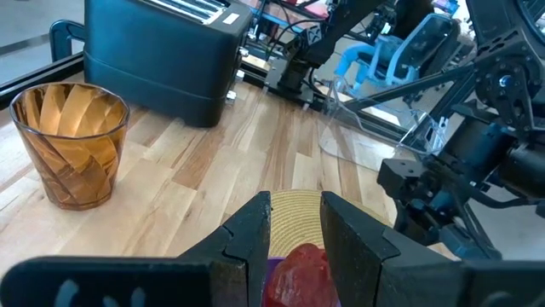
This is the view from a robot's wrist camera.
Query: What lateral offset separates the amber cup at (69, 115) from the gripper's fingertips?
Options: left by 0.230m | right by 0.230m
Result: left by 0.230m
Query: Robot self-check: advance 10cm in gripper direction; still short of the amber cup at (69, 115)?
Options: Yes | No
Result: Yes
